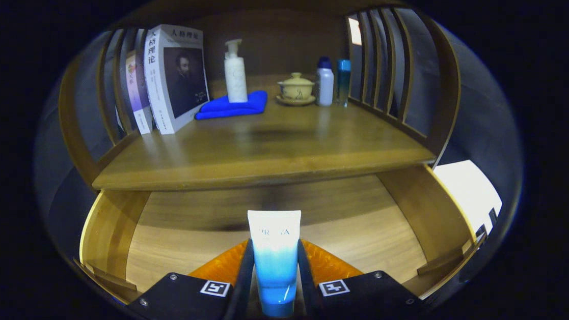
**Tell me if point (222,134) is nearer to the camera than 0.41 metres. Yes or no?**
Yes.

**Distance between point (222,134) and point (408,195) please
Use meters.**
0.319 metres.

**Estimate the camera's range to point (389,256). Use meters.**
0.164 metres.

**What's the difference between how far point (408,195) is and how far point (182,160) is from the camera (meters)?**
0.048 metres.

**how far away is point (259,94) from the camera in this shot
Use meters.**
0.395 metres.

